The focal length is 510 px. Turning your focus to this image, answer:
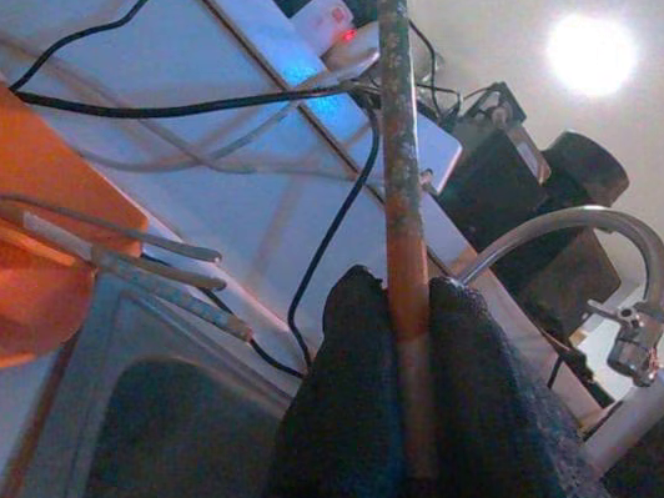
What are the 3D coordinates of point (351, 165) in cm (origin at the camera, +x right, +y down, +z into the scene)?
(1.9, -7.8, 47.9)

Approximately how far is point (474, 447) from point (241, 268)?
0.450 m

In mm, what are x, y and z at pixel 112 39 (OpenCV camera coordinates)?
(-162, -155, 385)

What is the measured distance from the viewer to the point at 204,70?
0.415 metres

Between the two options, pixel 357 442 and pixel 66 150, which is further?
pixel 66 150

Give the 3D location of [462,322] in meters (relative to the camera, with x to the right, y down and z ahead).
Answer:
(0.020, 0.012, 0.076)

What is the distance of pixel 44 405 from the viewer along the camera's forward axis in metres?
0.236

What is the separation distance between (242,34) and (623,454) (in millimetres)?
567

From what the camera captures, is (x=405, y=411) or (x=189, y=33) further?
(x=189, y=33)

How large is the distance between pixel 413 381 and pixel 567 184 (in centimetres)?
64.9

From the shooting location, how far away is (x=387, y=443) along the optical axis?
58mm

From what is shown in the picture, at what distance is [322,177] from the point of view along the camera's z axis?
1.566ft

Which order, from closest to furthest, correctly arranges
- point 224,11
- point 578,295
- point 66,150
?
point 66,150
point 224,11
point 578,295

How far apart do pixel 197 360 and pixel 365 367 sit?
0.365 meters

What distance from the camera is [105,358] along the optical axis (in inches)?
11.80

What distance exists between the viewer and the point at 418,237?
0.091 meters

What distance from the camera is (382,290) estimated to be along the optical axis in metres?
0.095

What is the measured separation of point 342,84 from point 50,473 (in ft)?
1.158

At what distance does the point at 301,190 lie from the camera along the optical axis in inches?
18.74

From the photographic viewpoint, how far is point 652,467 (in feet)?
1.581

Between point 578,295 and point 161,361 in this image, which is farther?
point 578,295

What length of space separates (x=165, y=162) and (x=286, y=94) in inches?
4.82

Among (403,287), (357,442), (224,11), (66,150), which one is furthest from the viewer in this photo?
(224,11)
